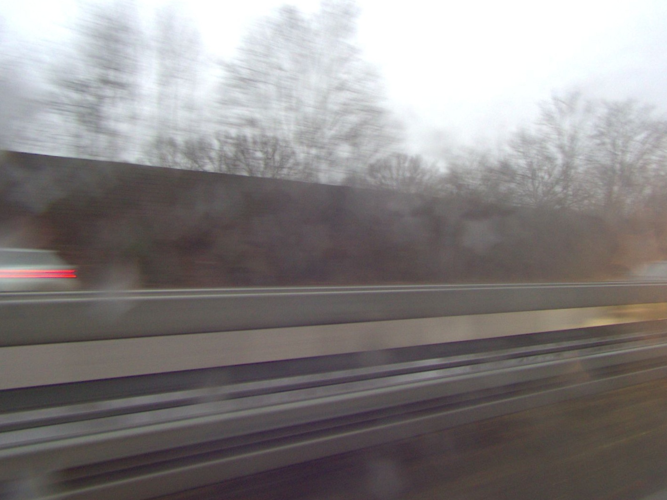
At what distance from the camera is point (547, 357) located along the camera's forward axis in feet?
12.7

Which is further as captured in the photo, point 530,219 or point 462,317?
point 530,219

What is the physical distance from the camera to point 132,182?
22.1 meters

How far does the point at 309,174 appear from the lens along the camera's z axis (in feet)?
81.0

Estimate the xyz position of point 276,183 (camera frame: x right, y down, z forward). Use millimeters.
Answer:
(-2577, -2865, 21113)

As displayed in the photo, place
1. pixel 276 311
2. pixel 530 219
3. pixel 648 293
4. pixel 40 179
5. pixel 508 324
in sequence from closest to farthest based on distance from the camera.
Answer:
pixel 276 311
pixel 508 324
pixel 648 293
pixel 40 179
pixel 530 219

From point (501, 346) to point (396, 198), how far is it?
75.7 ft

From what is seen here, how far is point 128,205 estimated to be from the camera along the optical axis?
22.1m

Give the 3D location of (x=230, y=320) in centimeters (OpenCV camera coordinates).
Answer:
(-51, 34, 230)

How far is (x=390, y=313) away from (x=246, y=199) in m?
22.9

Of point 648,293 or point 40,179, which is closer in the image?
point 648,293

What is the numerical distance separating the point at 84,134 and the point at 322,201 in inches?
418

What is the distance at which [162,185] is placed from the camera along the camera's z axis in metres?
22.7

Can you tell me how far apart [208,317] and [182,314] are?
0.41 feet

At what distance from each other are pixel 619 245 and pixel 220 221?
33922 mm

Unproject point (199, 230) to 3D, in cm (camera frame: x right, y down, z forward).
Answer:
(-632, -90, 2192)

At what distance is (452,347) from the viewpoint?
4.03 metres

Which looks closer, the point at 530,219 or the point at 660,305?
the point at 660,305

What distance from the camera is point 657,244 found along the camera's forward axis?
1597 inches

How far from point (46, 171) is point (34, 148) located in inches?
38.6

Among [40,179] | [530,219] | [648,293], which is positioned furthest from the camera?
[530,219]

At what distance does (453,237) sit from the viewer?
27.8 m

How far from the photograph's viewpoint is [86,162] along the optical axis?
19.4m
